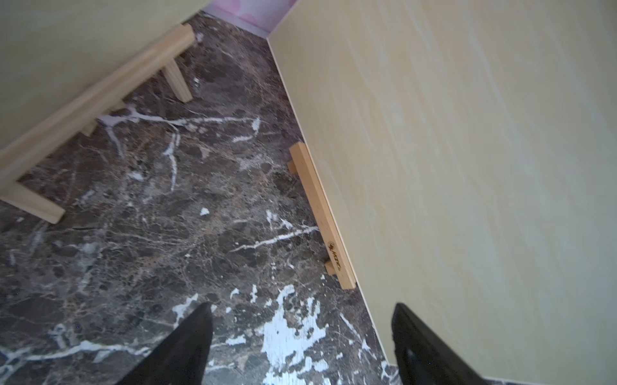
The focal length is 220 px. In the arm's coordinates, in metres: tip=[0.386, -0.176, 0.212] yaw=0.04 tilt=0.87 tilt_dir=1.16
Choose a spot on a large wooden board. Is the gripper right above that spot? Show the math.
Large wooden board: pixel (455, 102)
Where the gripper would land: (226, 278)
Gap right in the picture ≈ 0.144 m
Gap up in the picture ≈ 0.145 m
Picture right, in the arm's axes = (cos(yaw), sin(yaw)) = (cos(0.04), sin(0.04)) = (0.999, 0.040)
Picture up, in the arm's axes = (-sin(yaw), cos(yaw)) = (-0.040, 0.999)
Move = gap right * picture right + gap up * picture up = 0.144 * (0.999, 0.040) + 0.145 * (-0.040, 0.999) = (0.138, 0.151) m
New position = tip + move = (0.386, -0.176) + (0.138, 0.151) = (0.524, -0.025) m
Length of the move = sqrt(0.138^2 + 0.151^2) = 0.205 m
Lined up (within 0.02 m)? 0.205 >= 0.02, so no
